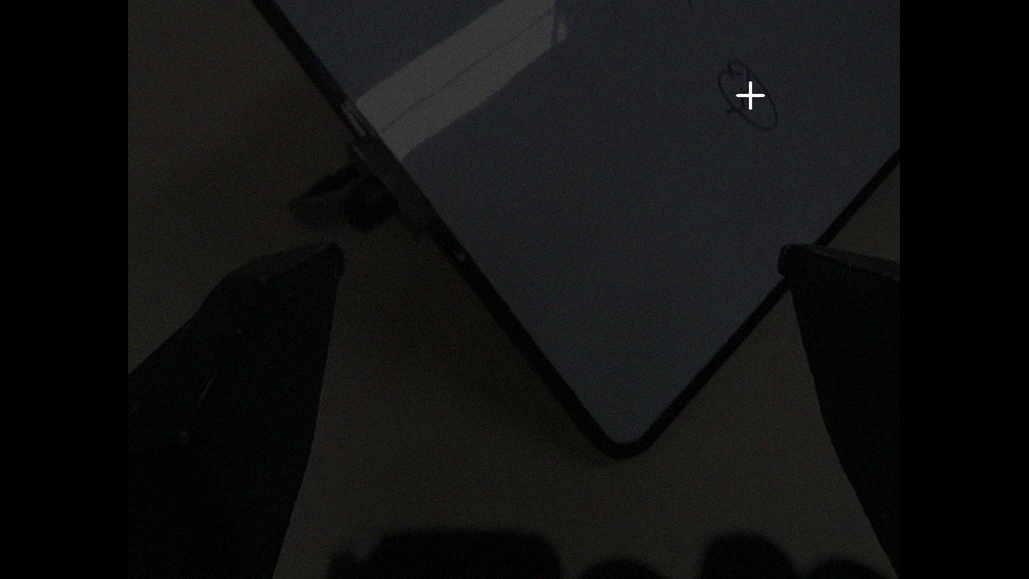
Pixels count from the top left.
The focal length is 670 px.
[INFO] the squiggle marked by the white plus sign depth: 0.243 meters
